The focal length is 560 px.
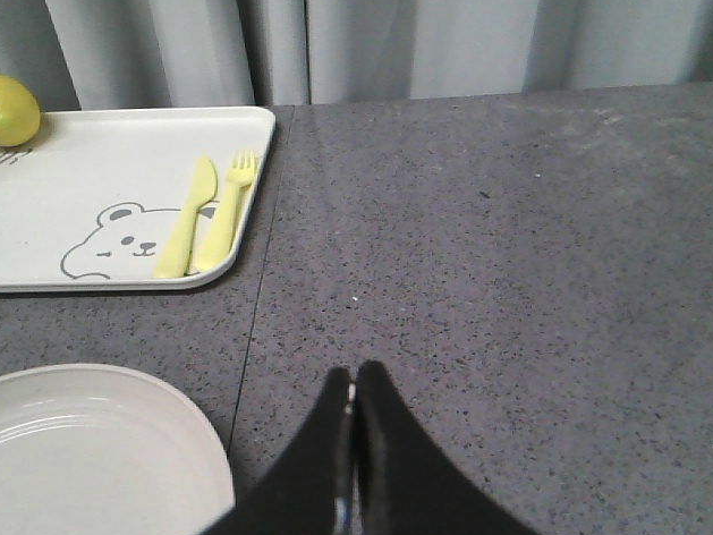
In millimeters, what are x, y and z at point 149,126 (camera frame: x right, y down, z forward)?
(-210, -143, 564)

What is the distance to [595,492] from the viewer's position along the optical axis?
0.848 feet

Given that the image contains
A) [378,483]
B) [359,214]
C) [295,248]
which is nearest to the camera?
[378,483]

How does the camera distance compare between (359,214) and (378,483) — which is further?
(359,214)

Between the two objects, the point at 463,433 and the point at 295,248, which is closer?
the point at 463,433

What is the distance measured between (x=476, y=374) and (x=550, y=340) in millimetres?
52

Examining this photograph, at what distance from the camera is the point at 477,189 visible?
0.457 meters

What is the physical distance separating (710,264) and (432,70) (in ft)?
1.161

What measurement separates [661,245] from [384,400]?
36.3cm

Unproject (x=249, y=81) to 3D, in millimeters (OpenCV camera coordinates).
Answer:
(-115, -202, 602)

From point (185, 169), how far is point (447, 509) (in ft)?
1.546

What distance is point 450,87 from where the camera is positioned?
0.620 metres

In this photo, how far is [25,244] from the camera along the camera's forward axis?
417mm

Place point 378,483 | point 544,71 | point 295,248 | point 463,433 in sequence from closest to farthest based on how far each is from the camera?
point 378,483 → point 463,433 → point 295,248 → point 544,71

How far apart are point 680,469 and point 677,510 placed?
0.022 metres

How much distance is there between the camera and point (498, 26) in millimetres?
568

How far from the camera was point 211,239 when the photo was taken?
0.401 m

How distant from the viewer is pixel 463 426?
287mm

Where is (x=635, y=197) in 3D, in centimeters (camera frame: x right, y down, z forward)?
(21.7, -5.4, 43.9)

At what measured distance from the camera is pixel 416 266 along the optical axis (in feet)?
1.264

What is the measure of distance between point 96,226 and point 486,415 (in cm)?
32.1

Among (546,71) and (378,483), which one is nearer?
(378,483)

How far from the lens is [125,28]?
58.2cm
